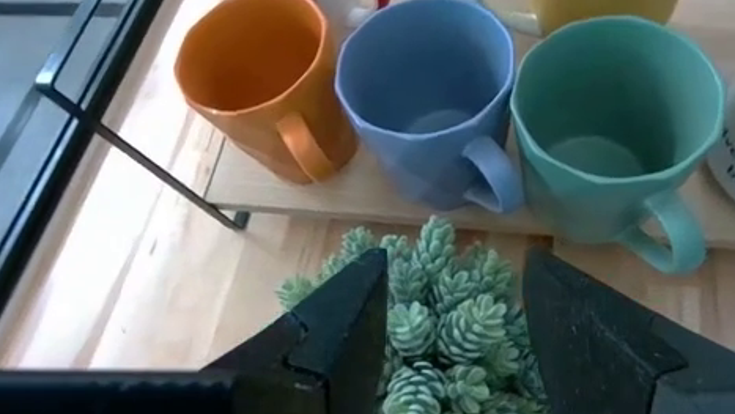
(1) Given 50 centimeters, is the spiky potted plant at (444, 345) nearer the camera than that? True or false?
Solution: true
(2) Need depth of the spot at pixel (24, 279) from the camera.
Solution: 43 centimeters
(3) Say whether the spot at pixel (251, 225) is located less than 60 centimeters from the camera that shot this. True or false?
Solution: true
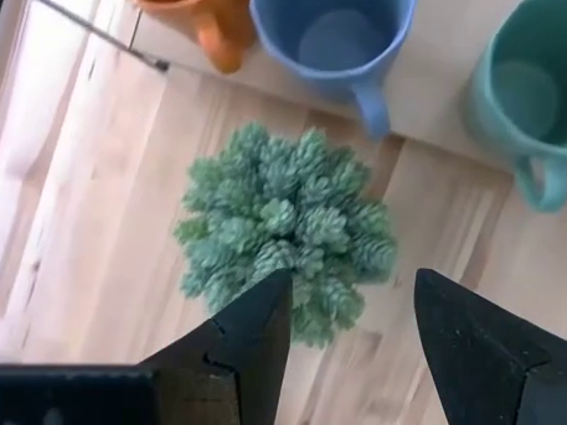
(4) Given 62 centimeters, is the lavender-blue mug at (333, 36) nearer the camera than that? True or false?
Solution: true
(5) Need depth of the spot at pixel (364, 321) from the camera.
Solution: 35 centimeters
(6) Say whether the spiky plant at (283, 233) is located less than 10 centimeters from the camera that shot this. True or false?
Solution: false
